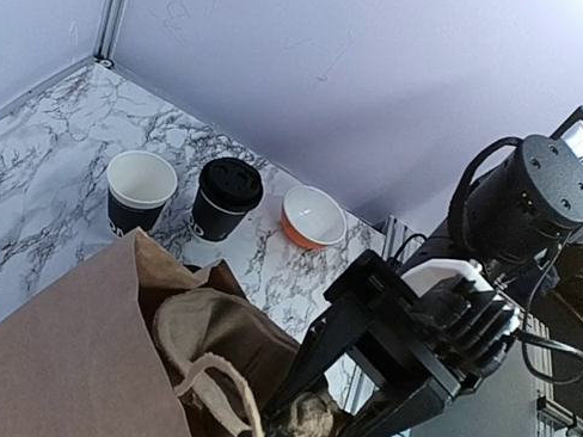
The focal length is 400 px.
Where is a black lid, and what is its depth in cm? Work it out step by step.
Position in the image: (231, 183)
Edges: (200, 185), (262, 185)
Apparent size = 262 - 200 = 62 px
Physical size: about 8.3 cm
Depth = focal length * physical size / apparent size = 400 * 8.3 / 62 = 53.5 cm
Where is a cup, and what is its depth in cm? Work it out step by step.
Position in the image: (140, 179)
Edges: (108, 194), (174, 191)
Apparent size = sqrt((174 - 108)^2 + (194 - 191)^2) = 66 px
Physical size: about 8.4 cm
Depth = focal length * physical size / apparent size = 400 * 8.4 / 66 = 50.9 cm
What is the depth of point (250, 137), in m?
0.831
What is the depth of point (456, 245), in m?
0.228
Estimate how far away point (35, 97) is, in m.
0.629
